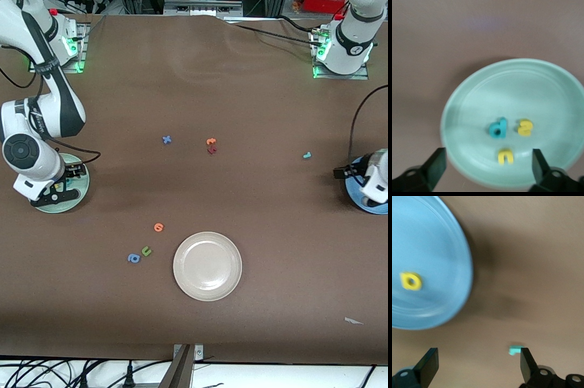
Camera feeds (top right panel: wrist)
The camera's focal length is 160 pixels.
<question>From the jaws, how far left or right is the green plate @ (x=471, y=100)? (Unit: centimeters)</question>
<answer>Left 2.6 centimeters.</answer>
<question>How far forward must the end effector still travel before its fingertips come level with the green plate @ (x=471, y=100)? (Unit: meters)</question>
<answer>0.044 meters.</answer>
